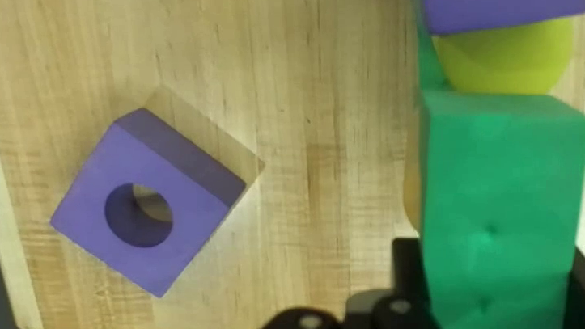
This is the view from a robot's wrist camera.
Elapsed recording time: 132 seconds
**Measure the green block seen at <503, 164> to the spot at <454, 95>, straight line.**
32 mm

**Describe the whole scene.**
A purple block with a round hole sits on a light wooden surface on the left. On the right, a large green block is near the black parts of the gripper, with a rounded yellow-green object and part of another purple object above it.

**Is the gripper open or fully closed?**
It is not fully closed, as its black parts are apart on either side of a green block.

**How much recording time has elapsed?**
The elapsed recording time is 132 seconds.

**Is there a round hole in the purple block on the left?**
Yes, the purple block on the left has a round hole in it.

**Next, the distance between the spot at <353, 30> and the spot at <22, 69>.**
192 mm

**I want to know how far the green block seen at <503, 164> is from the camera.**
136 mm

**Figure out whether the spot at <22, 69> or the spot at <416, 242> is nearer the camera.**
The spot at <416, 242>

